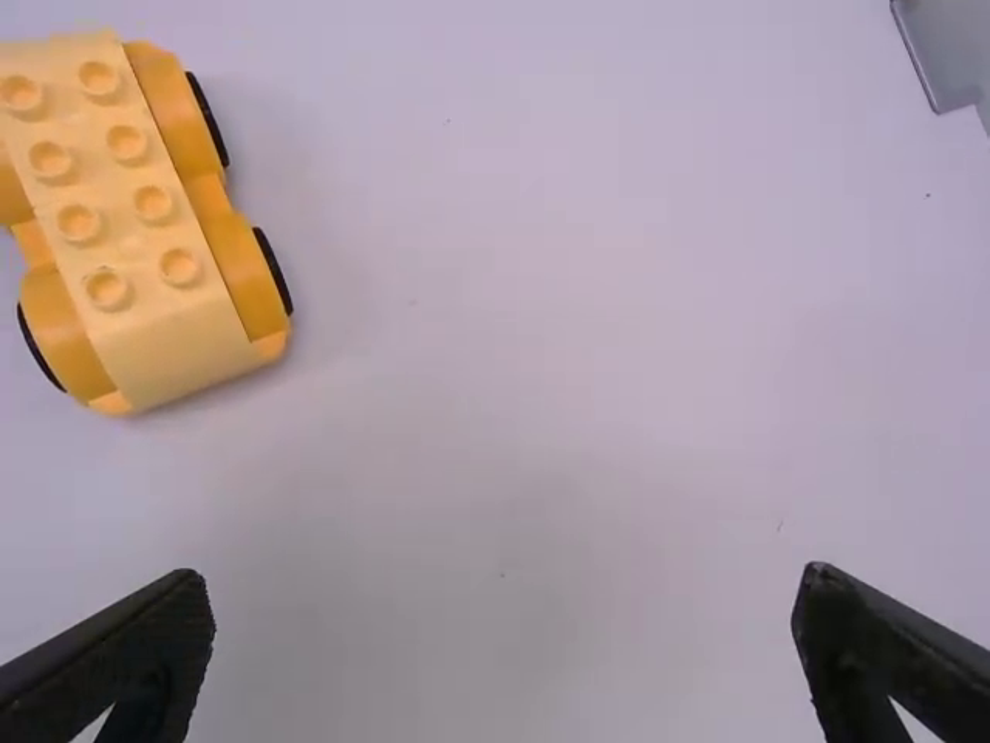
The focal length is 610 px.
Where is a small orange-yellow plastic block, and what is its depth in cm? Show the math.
Position in the image: (87, 154)
Edge pixels: (39, 42), (193, 390)
Span in the image = sqrt((193 - 39)**2 + (390 - 42)**2) = 381 px
Physical span ~ 8.6 cm
Depth = focal length * physical span / span in the image = 610 * 8.6 / 381 = 13.8 cm
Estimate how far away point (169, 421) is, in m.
0.172
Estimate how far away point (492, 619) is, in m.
0.192
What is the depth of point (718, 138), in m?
0.246
